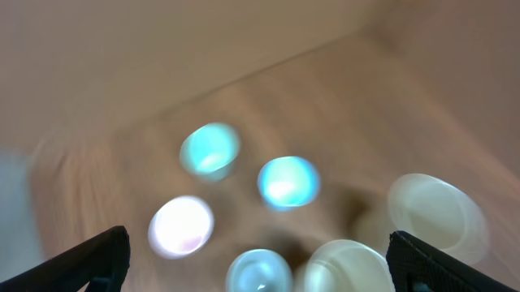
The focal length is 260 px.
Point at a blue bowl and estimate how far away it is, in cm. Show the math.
Position in the image: (288, 177)
Edges: (281, 157), (296, 206)
Span in the image = √((296 - 281)² + (206 - 157)²) = 51 px
Real span ≈ 8.0 cm
Depth = focal length × real span / span in the image = 260 × 8.0 / 51 = 40.8 cm
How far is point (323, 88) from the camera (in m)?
0.597
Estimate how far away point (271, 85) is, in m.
0.596
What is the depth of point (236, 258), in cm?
42.6
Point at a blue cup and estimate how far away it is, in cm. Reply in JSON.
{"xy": [258, 272], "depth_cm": 37.1}
